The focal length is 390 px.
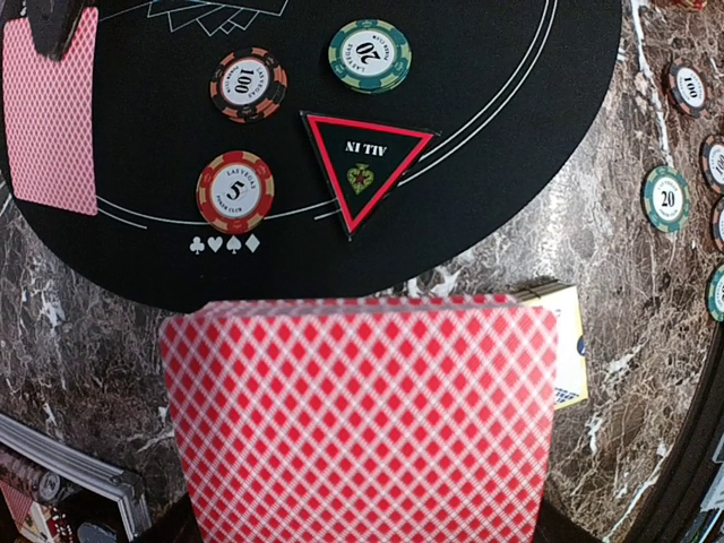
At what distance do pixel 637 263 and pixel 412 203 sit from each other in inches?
5.44

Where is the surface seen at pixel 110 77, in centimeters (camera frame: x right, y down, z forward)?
(-15.4, -12.4, 19.2)

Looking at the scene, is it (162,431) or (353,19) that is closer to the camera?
(353,19)

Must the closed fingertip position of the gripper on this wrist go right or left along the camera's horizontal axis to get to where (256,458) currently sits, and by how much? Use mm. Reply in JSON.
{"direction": "left", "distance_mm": 18}

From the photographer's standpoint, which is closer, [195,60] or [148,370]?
[195,60]

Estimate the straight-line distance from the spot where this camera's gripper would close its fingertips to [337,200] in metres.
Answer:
0.126

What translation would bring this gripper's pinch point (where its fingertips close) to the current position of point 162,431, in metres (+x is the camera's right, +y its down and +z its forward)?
(-0.128, 0.051, 0.129)

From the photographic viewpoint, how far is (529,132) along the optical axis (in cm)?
17.8

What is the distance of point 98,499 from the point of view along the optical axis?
0.221 meters

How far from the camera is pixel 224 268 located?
0.200 meters

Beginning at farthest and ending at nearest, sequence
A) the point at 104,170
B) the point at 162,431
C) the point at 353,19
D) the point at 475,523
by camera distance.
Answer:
the point at 162,431 → the point at 104,170 → the point at 353,19 → the point at 475,523

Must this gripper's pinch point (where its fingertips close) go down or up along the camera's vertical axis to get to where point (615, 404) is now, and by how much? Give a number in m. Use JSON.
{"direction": "down", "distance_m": 0.028}

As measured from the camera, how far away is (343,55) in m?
0.171

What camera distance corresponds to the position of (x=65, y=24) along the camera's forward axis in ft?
0.315

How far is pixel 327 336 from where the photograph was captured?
0.055m

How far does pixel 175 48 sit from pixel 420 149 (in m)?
0.156

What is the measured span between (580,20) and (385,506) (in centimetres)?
24.9

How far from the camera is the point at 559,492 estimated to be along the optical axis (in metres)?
0.205

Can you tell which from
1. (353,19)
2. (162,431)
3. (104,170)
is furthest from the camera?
(162,431)

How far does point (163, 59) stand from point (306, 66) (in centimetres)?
9.0

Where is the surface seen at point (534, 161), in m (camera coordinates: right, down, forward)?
(0.094, -0.058, 0.180)

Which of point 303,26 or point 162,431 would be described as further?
point 162,431

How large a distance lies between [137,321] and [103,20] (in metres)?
0.206

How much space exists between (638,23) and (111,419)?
44.1 cm

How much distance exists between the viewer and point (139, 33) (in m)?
0.187

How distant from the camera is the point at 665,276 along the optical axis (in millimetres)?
181

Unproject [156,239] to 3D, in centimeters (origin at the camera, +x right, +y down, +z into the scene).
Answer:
(-11.1, -1.9, 20.2)
